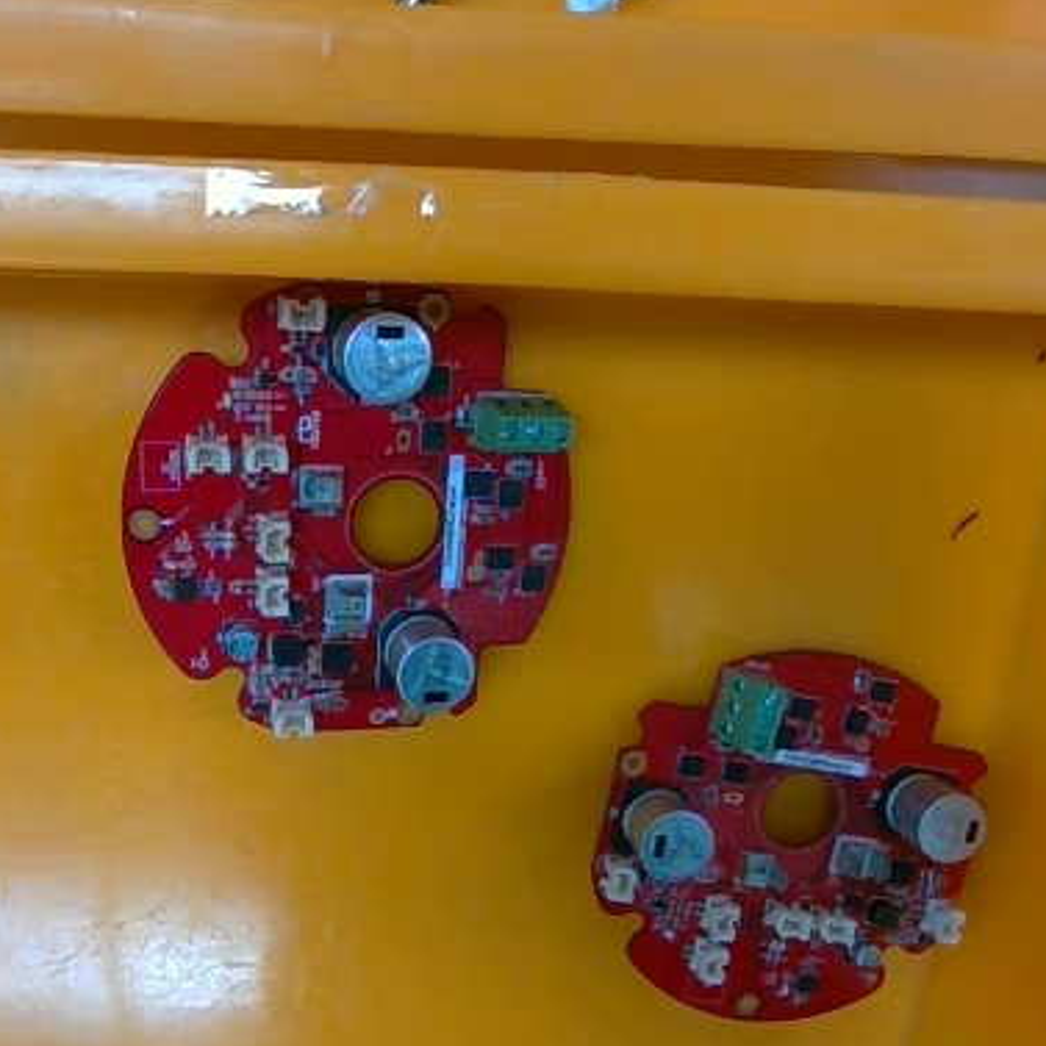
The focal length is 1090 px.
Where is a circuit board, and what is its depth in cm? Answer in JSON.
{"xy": [700, 855], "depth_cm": 23.3}
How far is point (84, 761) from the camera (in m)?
0.245
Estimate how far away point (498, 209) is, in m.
0.149
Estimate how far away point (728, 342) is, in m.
0.221
